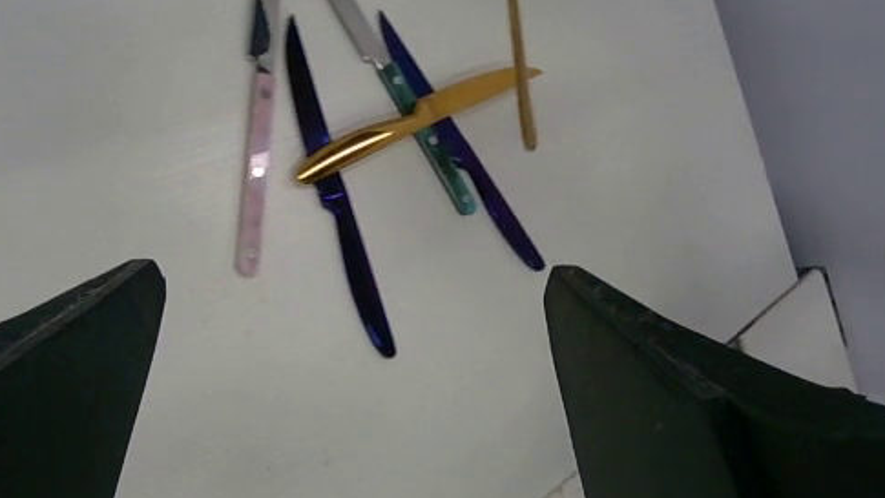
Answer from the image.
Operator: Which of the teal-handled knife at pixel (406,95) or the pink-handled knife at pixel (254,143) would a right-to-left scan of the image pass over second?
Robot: the pink-handled knife
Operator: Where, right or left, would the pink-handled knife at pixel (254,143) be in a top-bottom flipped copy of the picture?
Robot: left
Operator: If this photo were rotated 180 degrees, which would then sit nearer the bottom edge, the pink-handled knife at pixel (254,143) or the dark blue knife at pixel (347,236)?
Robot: the pink-handled knife
